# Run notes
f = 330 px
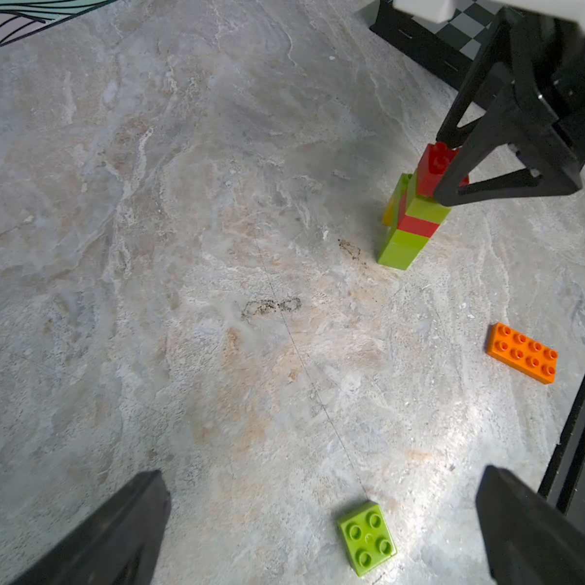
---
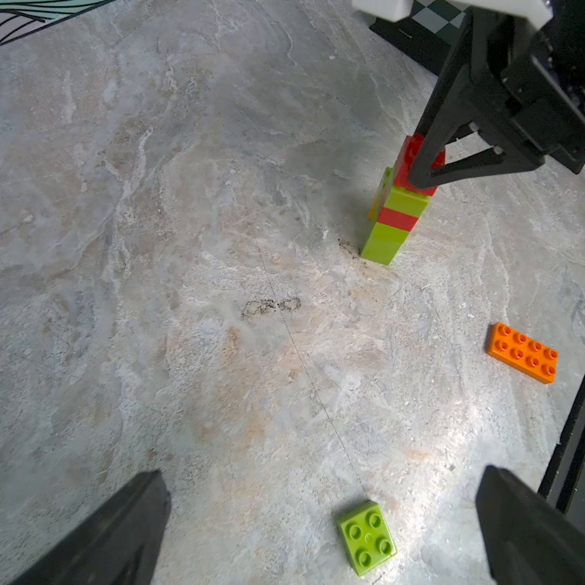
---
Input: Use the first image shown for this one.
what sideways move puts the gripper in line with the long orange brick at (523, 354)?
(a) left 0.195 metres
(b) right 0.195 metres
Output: b
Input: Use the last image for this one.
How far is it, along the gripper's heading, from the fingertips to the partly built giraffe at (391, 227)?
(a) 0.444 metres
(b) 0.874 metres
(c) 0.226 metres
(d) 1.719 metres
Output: c
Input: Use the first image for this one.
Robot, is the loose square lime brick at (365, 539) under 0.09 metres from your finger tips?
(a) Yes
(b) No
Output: b
